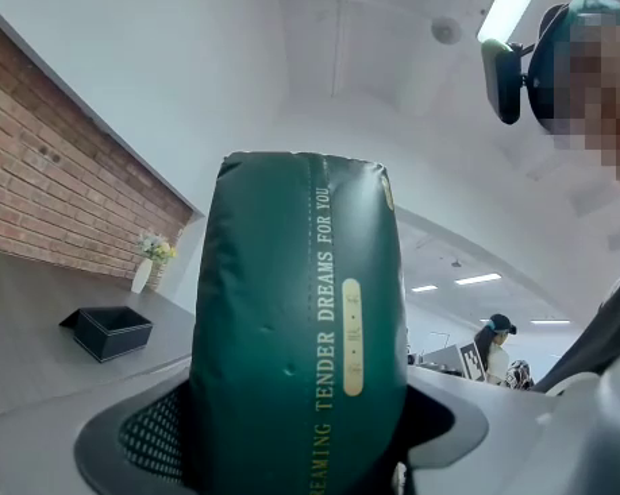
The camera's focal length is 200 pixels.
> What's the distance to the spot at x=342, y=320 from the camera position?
7.8 centimeters
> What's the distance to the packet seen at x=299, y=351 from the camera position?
7.2 centimeters
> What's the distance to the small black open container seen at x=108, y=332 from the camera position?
31.4 centimeters
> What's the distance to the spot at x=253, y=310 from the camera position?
7.6 centimeters
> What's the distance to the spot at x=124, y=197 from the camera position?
86.2 centimeters
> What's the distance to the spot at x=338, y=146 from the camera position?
178.4 centimeters
